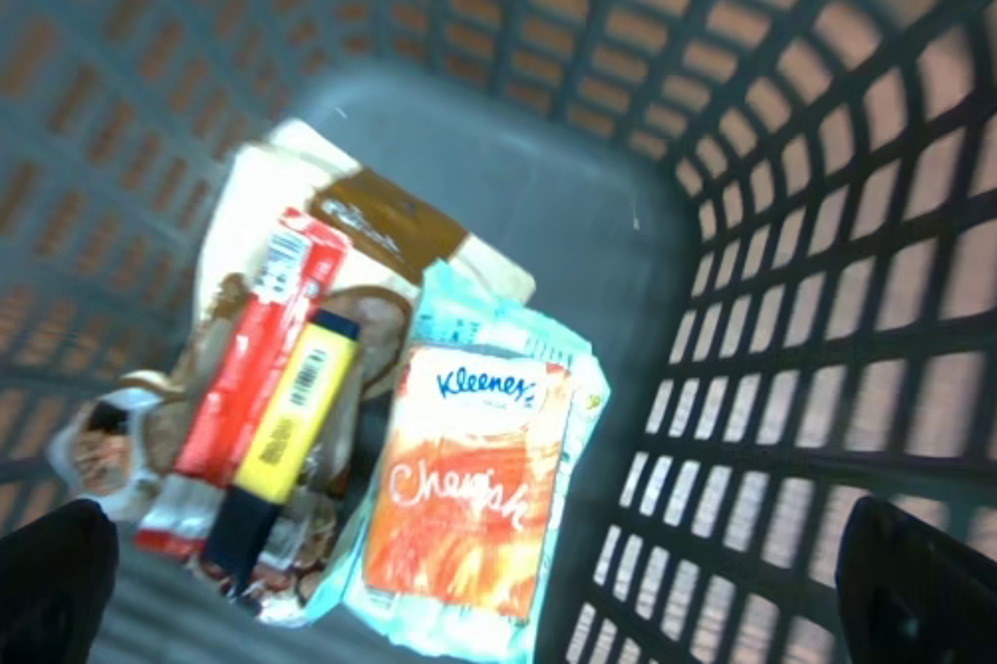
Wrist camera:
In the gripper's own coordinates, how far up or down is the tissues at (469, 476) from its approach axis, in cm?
down: 5.8 cm
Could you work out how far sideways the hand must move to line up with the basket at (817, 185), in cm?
right: 13.5 cm
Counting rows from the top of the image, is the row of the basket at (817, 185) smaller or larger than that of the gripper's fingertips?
smaller
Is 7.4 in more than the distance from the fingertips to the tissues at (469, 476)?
yes
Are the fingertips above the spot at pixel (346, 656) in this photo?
yes
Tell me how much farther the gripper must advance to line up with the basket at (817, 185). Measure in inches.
6.6 in
